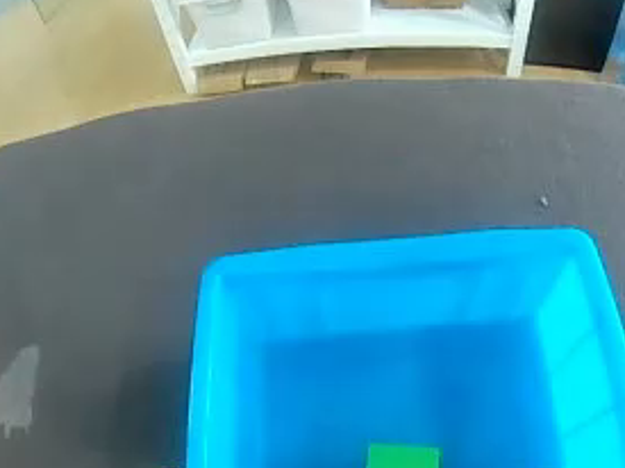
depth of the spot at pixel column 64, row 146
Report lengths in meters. It's about 0.41 meters away.
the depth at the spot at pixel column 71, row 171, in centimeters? The spot at pixel column 71, row 171 sits about 38 centimeters away.
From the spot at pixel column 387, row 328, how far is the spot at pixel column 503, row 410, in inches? Around 3 inches, point to point.
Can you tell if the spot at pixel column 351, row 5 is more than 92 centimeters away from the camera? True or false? True
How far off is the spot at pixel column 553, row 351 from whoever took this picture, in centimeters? About 21 centimeters from the camera.
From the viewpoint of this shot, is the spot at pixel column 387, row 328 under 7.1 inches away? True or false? False
